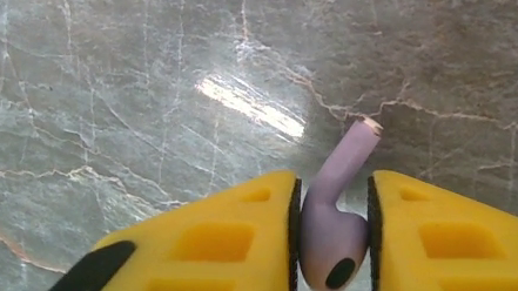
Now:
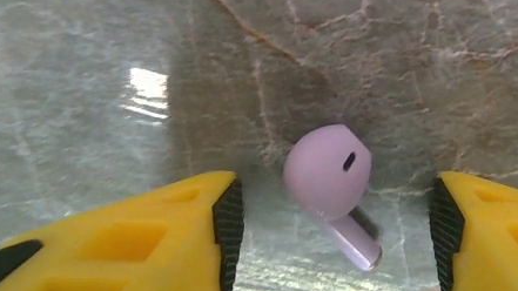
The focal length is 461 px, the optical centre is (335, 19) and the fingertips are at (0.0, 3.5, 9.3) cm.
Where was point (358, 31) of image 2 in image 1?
out of view
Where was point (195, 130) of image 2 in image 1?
[189, 17]
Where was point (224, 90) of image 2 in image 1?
out of view
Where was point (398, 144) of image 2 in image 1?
[351, 63]
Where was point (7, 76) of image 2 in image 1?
out of view
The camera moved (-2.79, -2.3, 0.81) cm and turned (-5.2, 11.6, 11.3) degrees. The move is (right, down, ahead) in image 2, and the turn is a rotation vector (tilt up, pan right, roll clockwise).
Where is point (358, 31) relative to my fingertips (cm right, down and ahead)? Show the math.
Match in image 1: out of view, so can't triangulate
Depth ≈ 8.3 cm
Right of the camera = (x − centre x) × depth ÷ focal length = (358 − 335) × 8.3 ÷ 461 = 0.4 cm
Down from the camera = (y − centre y) × depth ÷ focal length = (31 − 19) × 8.3 ÷ 461 = 0.2 cm
From the fingertips = (right, down, depth) − fingertips = (0.4, 0.2, 8.3) − (0.0, 3.5, 9.3) = (0.4, -3.3, -1.0) cm
Between the fingers? no
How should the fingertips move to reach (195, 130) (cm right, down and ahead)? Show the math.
Match in image 1: (189, 17)
Lens distortion: small
With the camera's turn undone = (189, 17) rotated by (5.2, -11.6, -11.3) degrees = (76, 14)
Parallax in x = 76 − 195 = -119 px
Pixels from centre = 76 − 335 = -259 px
Depth = (focal length × move right − pixels from centre × move ahead) ÷ parallax = (461 × (-2.79) − (-259) × 0.81) ÷ (-119) = (-1286.19 − (-209.79)) ÷ (-119) = -1076.4 ÷ (-119) = 9.0 cm
Right of the camera = (x − centre x) × depth ÷ focal length = (195 − 335) × 9.0 ÷ 461 = -2.7 cm
Down from the camera = (y − centre y) × depth ÷ focal length = (130 − 19) × 9.0 ÷ 461 = 2.2 cm
From the fingertips = (right, down, depth) − fingertips = (-2.7, 2.2, 9.0) − (0.0, 3.5, 9.3) = (-2.7, -1.3, -0.3) cm
Between the fingers? maybe
